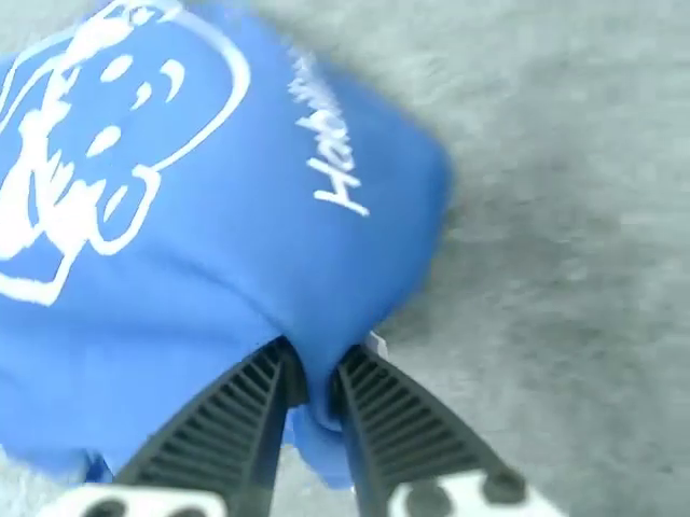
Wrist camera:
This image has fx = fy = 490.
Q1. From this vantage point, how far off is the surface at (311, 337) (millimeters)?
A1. The surface at (311, 337) lies at roughly 137 mm from the camera.

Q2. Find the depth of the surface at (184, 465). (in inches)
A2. The distance between the lens and the surface at (184, 465) is 3.3 in.

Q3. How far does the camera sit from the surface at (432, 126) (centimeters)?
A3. Relative to the camera, the surface at (432, 126) sits at a depth of 25.0 cm.

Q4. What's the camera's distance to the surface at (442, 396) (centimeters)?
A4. From the viewpoint of this photo, the surface at (442, 396) is 23.4 cm away.

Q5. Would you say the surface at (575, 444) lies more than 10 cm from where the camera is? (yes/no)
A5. Yes

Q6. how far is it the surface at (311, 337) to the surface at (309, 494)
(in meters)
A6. distance from the surface at (311, 337) to the surface at (309, 494) is roughly 0.137 m

